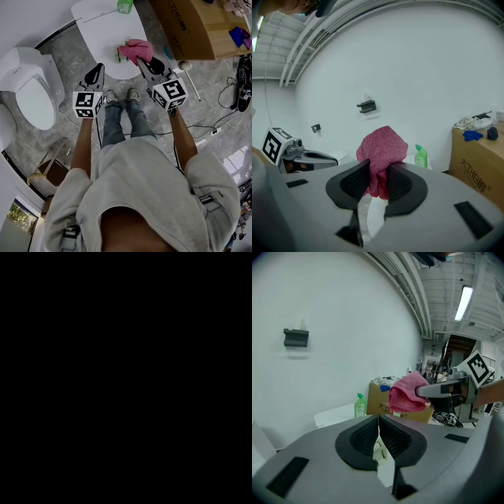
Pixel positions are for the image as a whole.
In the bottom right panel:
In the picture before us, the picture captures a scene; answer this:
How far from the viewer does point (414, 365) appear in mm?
2706

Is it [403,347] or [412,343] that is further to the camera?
[412,343]

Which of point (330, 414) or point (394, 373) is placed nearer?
point (330, 414)

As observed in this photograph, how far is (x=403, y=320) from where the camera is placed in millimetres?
1333

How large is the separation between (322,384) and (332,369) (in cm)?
15.5

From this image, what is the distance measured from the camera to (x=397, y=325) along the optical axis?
1.204 meters

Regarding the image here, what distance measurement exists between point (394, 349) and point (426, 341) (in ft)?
11.017

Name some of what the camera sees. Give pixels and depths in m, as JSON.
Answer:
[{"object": "cloth", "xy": [407, 392], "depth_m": 0.172}]

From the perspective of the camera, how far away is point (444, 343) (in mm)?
2856

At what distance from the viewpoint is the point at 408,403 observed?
0.174 m

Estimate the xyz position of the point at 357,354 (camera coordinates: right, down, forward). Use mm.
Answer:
(-220, -246, 748)

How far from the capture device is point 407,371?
2.190m

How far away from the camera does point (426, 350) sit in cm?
379.3

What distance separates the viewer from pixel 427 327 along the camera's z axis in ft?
6.788

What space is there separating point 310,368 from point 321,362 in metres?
0.100

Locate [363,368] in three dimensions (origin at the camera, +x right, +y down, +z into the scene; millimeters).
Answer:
(-167, -114, 871)

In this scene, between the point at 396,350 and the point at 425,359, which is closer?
the point at 396,350

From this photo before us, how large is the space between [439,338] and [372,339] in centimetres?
354.3
